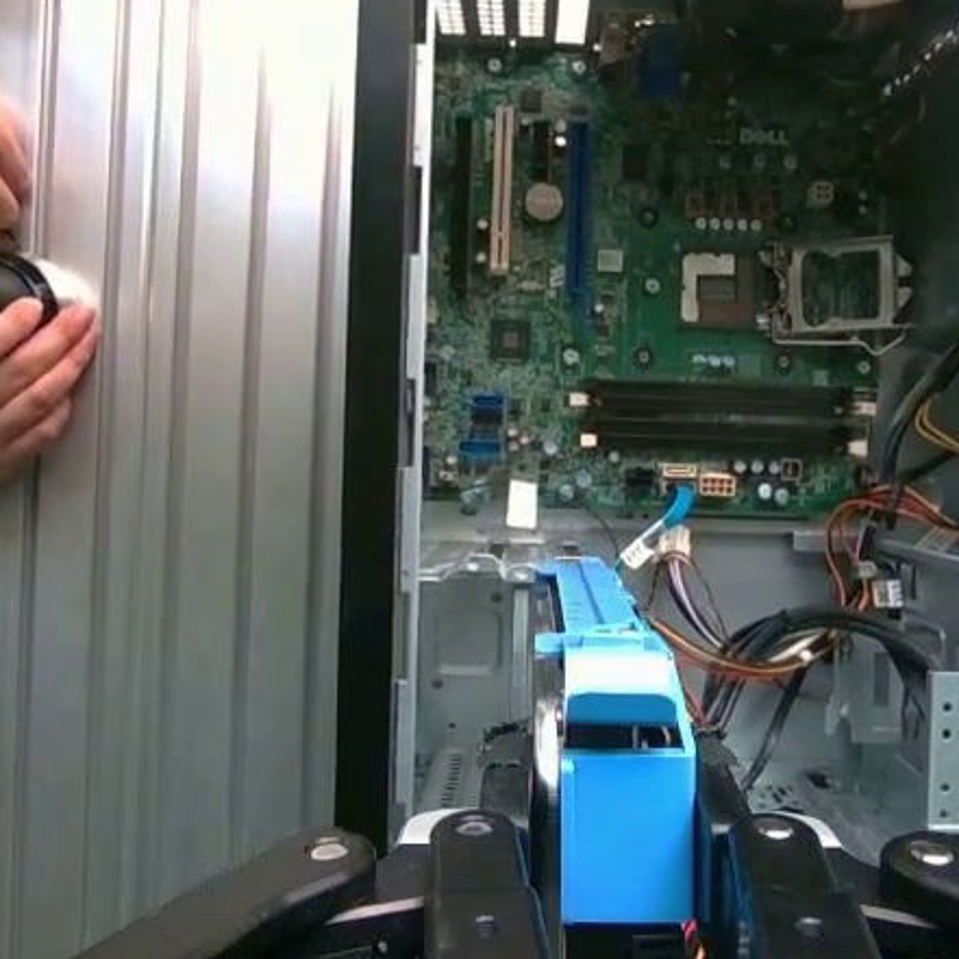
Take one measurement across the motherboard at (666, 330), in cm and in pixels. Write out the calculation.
Real span: about 23.0 cm
Edge pixels: (660, 504), (676, 71)
Apparent span = sqrt((676 - 660)^2 + (504 - 71)^2) = 433 px
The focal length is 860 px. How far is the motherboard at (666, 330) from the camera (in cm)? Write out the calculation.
Distance from the camera = focal length * real span / apparent span = 860 * 23.0 / 433 = 45.7 cm
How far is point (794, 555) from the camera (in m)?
0.474
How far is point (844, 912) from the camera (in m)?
0.089
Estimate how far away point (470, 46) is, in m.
0.457
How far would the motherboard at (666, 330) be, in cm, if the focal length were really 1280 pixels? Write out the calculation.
Distance from the camera = focal length * real span / apparent span = 1280 * 23.0 / 433 = 68.0 cm
